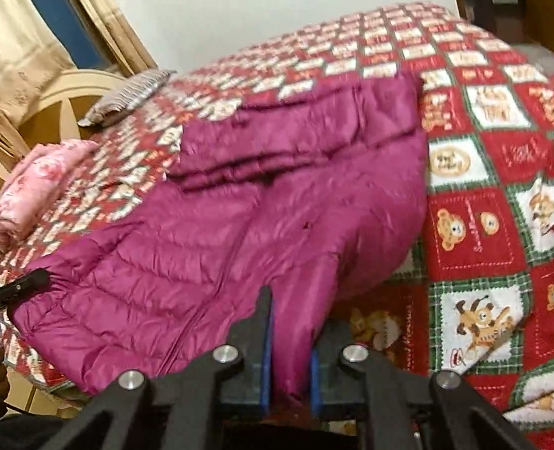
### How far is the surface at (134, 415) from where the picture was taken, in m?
The distance between the lens and the surface at (134, 415) is 0.053 metres.

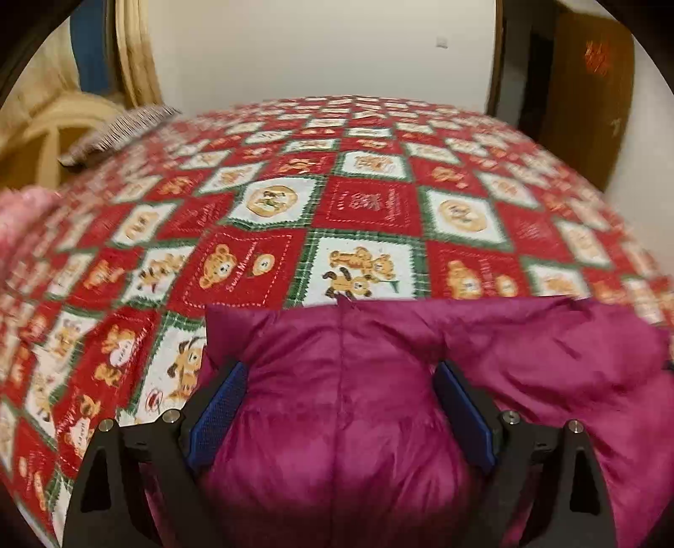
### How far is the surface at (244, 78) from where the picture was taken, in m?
The distance between the lens and the surface at (244, 78) is 1.301 metres.

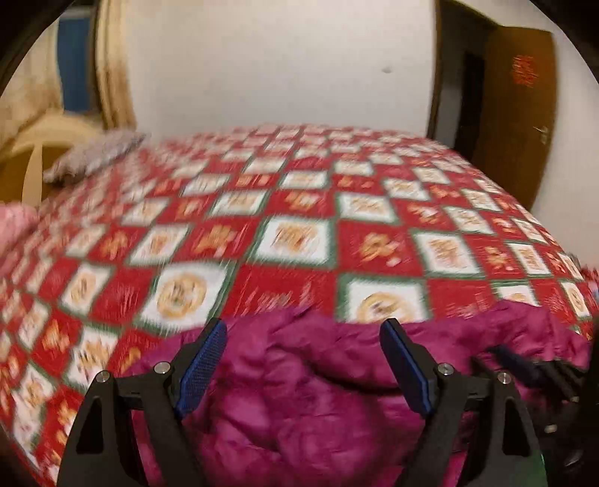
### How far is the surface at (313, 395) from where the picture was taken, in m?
The distance between the lens and the surface at (313, 395) is 0.121 metres.

